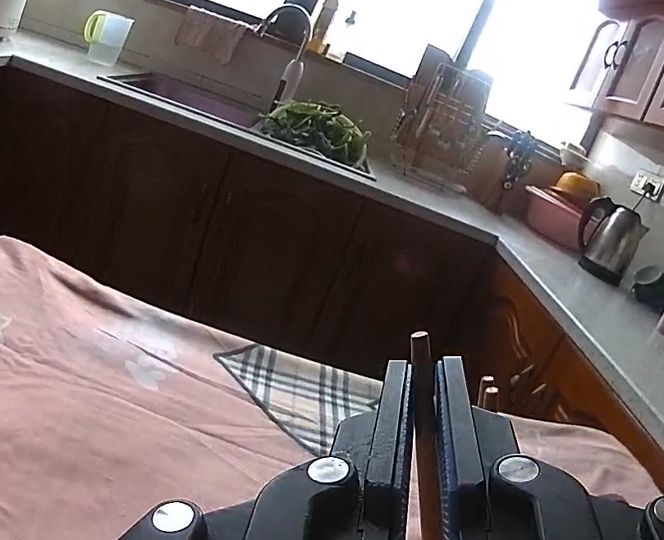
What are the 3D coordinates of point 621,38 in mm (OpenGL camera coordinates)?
(966, 798, -1393)

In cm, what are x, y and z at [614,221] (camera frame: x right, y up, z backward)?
(82.6, 14.0, -132.3)

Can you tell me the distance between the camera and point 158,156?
1.208 meters

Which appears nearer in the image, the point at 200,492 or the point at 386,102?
the point at 200,492

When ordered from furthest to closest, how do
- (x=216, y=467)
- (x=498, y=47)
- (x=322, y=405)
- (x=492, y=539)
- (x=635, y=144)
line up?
(x=498, y=47)
(x=635, y=144)
(x=322, y=405)
(x=216, y=467)
(x=492, y=539)

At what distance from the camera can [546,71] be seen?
184.6cm

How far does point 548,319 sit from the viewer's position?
952mm

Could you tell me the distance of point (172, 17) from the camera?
1.576 metres

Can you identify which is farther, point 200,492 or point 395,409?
point 200,492

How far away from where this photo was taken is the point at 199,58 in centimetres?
162.0

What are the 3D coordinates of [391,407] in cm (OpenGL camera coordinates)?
(1.2, -2.8, -10.2)

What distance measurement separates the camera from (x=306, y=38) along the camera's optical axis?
1532 mm

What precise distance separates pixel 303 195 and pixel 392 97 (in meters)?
0.657

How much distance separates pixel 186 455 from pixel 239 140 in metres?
0.964

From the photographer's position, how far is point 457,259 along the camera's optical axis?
4.312 ft

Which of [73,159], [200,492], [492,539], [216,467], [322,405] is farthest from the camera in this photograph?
[73,159]

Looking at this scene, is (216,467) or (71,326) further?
(71,326)

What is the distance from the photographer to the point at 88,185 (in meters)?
1.235

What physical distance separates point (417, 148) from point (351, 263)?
0.504 metres

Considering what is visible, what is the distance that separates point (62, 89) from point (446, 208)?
109.7 cm

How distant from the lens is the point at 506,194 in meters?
1.644

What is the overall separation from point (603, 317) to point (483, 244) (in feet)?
1.374

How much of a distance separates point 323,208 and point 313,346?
40.5 centimetres
